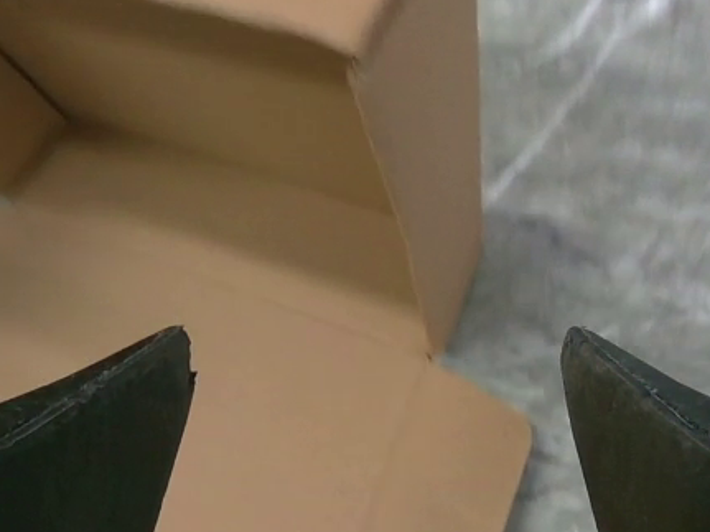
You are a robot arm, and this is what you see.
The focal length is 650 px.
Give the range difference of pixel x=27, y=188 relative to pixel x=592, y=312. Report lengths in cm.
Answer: 9.6 cm
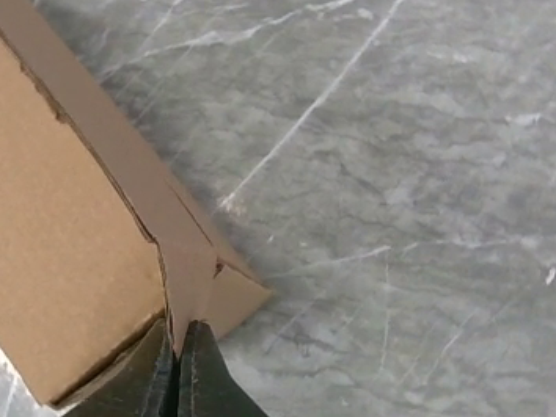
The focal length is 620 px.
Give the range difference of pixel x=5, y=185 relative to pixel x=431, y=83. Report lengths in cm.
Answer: -19.3 cm
